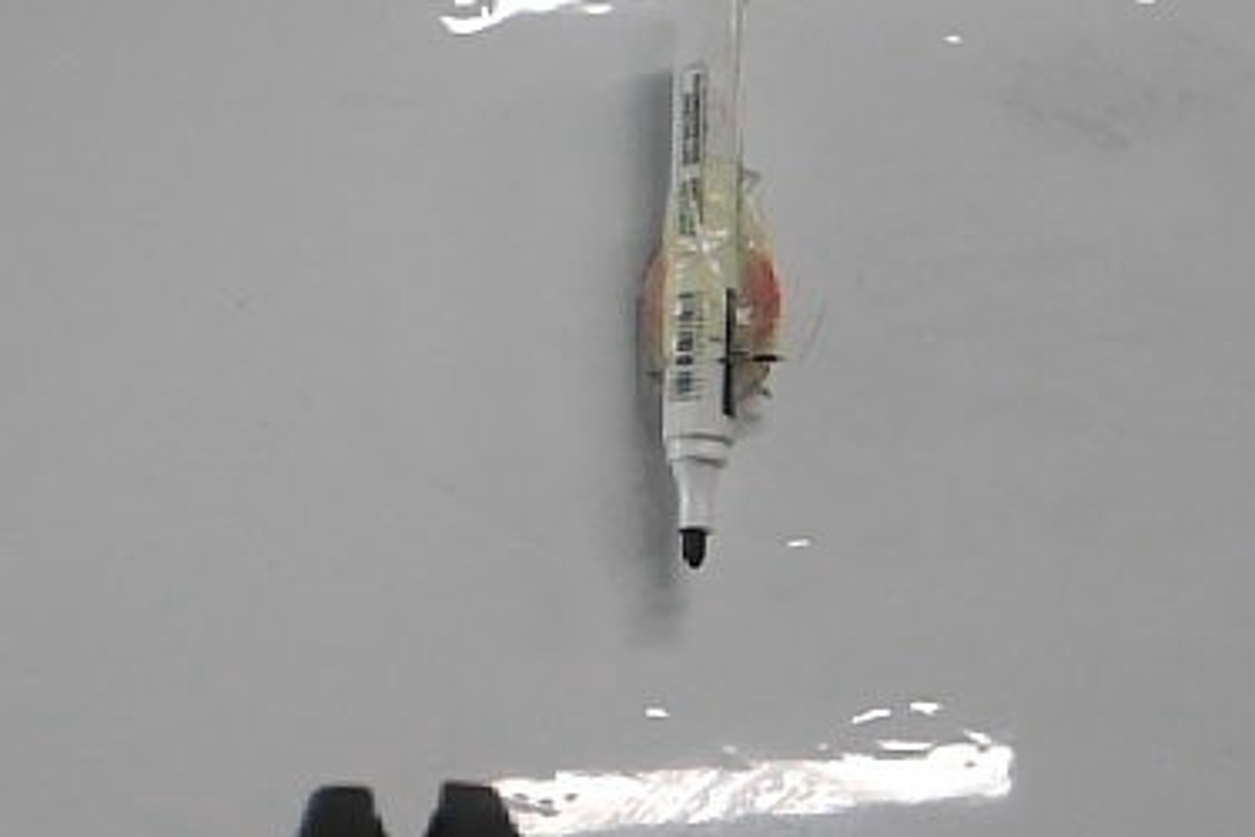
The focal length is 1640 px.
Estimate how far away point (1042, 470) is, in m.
0.360
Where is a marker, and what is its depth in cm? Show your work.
Pixel: (704, 225)
Edge pixels: (659, 255), (743, 261)
Apparent size = sqrt((743 - 659)^2 + (261 - 255)^2) = 84 px
Physical size: about 1.7 cm
Distance = focal length * physical size / apparent size = 1640 * 1.7 / 84 = 33.2 cm
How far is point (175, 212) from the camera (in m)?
0.374
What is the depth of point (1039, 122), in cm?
38.5
